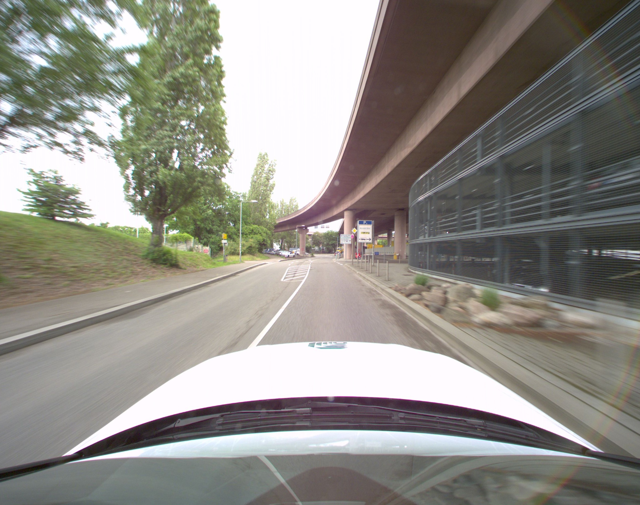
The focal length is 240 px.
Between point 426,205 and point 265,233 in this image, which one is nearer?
point 426,205

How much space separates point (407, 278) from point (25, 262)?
16384 millimetres

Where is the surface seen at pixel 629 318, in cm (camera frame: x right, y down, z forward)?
(566, 124, 445)

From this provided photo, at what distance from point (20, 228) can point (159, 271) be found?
604 centimetres

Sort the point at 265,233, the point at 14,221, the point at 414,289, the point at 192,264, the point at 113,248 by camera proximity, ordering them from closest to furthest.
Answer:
the point at 414,289, the point at 14,221, the point at 113,248, the point at 192,264, the point at 265,233

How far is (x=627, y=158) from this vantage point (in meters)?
4.48

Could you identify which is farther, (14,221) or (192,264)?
(192,264)

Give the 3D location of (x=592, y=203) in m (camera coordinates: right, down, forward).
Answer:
(5.68, -1.00, 5.07)

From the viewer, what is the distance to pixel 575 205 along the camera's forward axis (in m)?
5.50

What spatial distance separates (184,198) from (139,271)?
5802 mm

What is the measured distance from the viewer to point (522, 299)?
5544 millimetres

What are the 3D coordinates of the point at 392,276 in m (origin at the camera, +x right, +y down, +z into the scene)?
(3.66, 1.37, 12.95)

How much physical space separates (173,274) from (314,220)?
172ft

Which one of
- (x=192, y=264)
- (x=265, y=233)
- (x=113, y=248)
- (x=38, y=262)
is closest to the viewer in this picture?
(x=38, y=262)

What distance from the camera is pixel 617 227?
18.8 feet

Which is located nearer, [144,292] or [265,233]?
[144,292]

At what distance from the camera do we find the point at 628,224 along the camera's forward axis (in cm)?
491

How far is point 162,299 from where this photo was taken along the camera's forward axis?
7820 millimetres

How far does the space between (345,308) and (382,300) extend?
5.40ft

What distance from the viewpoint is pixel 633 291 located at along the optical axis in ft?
14.4

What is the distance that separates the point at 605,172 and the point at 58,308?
13893mm

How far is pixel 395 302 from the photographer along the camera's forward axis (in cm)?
708

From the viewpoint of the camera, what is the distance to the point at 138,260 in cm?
1547
